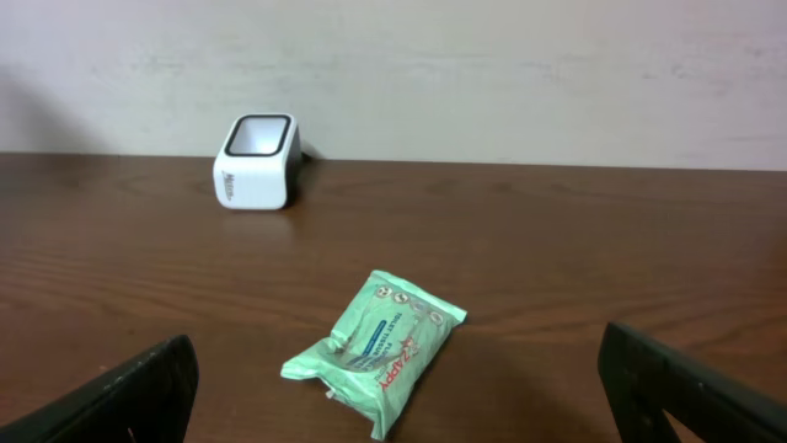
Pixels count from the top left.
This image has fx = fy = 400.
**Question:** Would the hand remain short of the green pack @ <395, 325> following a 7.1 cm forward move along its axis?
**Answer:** Yep.

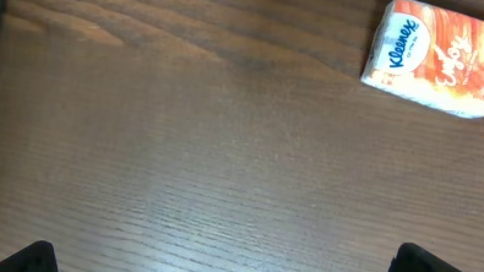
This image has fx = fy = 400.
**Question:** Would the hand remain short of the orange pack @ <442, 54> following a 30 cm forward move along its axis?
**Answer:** Nope.

